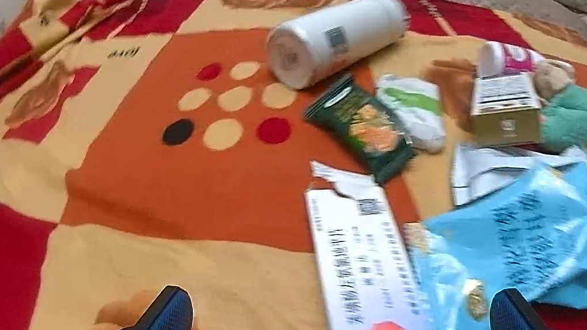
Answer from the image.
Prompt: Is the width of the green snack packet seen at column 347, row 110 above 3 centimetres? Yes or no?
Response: yes

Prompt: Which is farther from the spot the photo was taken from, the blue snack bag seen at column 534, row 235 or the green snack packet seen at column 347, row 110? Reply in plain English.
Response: Comparing the green snack packet seen at column 347, row 110 and the blue snack bag seen at column 534, row 235, the more distant object is the green snack packet.

